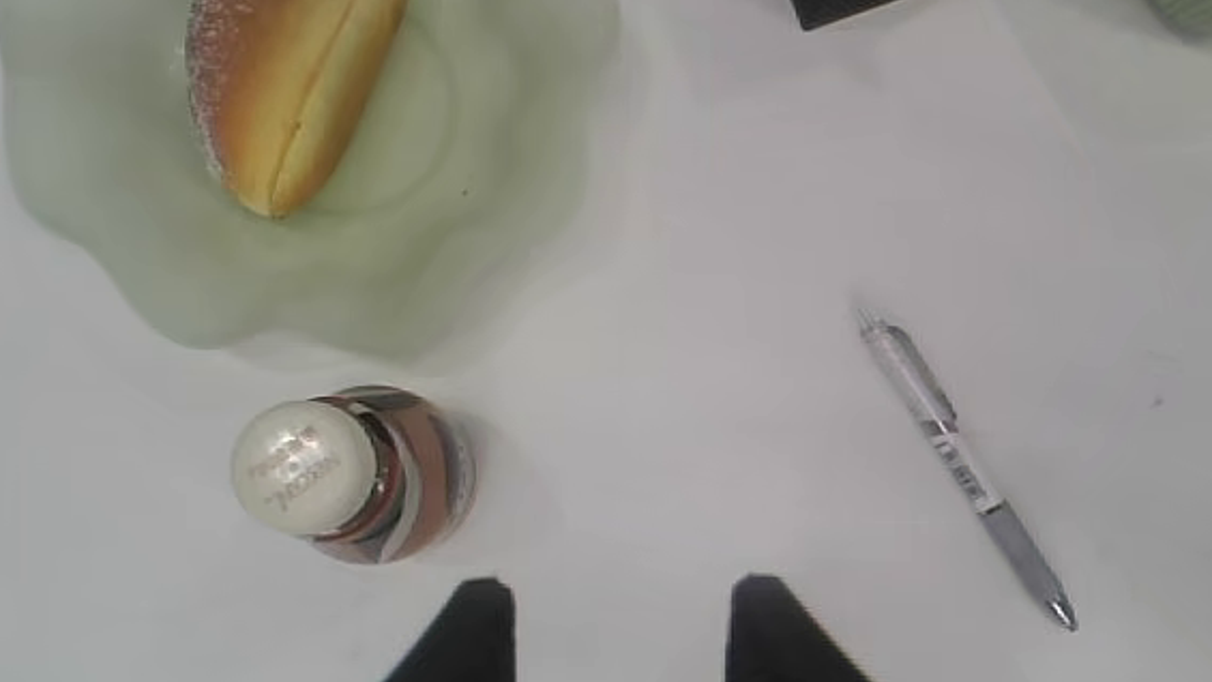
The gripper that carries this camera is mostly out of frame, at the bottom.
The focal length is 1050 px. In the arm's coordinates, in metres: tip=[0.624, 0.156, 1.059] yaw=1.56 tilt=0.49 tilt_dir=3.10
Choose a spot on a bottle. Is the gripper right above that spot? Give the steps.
Bottle: pixel (363, 470)
Spot straight below the gripper: (595, 546)
Gap right in the picture ≈ -0.058 m
Gap up in the picture ≈ 0.024 m
Picture right, in the arm's axes = (cos(yaw), sin(yaw)) = (cos(1.56), sin(1.56)) = (0.011, 1.000)
Picture up, in the arm's axes = (-sin(yaw), cos(yaw)) = (-1.000, 0.011)
Move = gap right * picture right + gap up * picture up = -0.058 * (0.011, 1.000) + 0.024 * (-1.000, 0.011) = (-0.025, -0.058) m
New position = tip + move = (0.624, 0.156) + (-0.025, -0.058) = (0.599, 0.098) m
Length of the move = sqrt((-0.025)^2 + (-0.058)^2) = 0.063 m
Lined up (within 0.02 m)? 0.063 >= 0.02, so no
